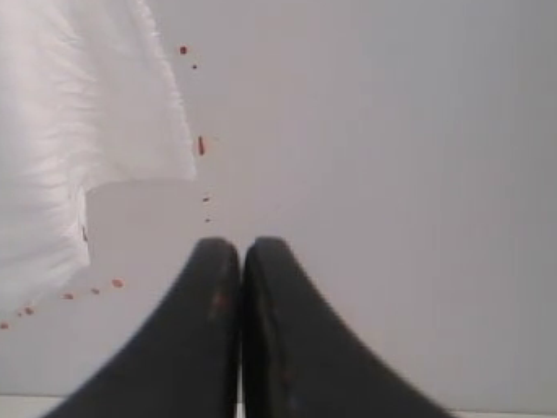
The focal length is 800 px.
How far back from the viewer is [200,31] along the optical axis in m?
0.543

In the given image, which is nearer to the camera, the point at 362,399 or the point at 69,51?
the point at 362,399

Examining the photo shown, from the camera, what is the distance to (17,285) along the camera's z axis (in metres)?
0.543

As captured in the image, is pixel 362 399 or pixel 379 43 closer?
pixel 362 399

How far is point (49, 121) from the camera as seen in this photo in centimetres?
50.9

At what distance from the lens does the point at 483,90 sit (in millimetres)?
559

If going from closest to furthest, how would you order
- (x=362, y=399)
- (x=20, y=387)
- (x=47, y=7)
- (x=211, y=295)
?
(x=362, y=399) → (x=211, y=295) → (x=47, y=7) → (x=20, y=387)

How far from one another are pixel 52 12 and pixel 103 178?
153 millimetres

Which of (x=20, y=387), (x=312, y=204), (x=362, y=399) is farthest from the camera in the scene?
(x=20, y=387)

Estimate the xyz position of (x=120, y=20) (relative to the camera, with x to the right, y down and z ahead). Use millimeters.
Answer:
(-106, -126, 525)

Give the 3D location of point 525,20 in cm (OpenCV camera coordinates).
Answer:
(16.2, -12.4, 52.8)

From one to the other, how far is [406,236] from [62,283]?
0.858 ft

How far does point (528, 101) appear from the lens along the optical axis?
0.561 metres

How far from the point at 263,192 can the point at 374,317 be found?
0.147 m

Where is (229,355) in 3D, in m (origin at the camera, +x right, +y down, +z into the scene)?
(-0.006, 0.017, 0.094)

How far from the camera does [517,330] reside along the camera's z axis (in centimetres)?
67.5

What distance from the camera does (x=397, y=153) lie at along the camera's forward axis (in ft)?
1.938

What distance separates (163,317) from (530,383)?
0.662 metres

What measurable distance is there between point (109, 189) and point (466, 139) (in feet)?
0.896

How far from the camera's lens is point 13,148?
50.1 cm

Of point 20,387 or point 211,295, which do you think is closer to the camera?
point 211,295

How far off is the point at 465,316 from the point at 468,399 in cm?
8.9

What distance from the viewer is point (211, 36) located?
0.544 metres
